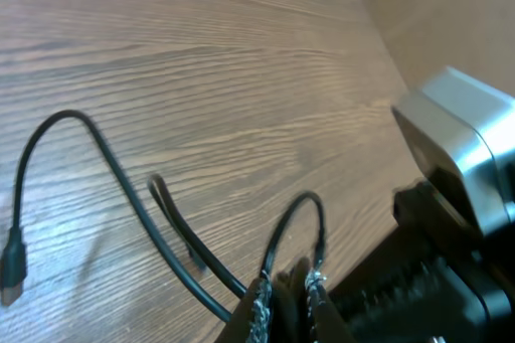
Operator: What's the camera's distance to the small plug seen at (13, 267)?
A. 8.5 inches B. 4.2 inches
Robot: A. 8.5 inches
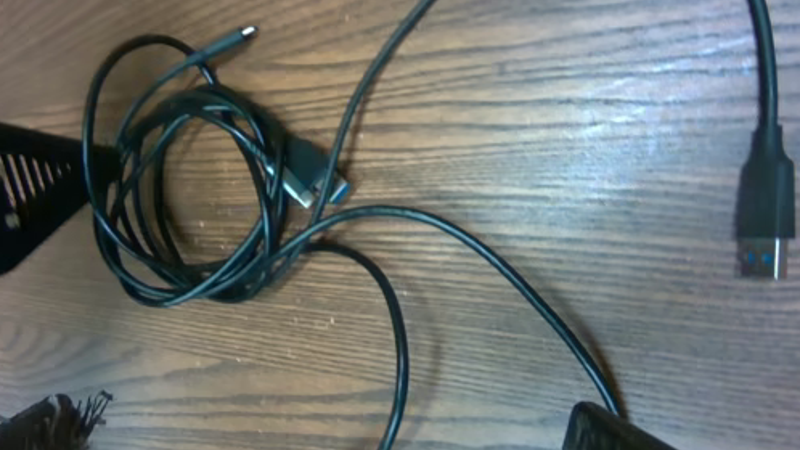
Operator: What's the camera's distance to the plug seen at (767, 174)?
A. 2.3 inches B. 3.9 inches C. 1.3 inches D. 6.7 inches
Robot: D. 6.7 inches
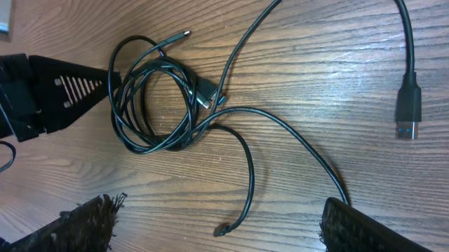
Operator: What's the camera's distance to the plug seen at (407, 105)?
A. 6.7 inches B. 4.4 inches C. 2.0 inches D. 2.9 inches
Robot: A. 6.7 inches
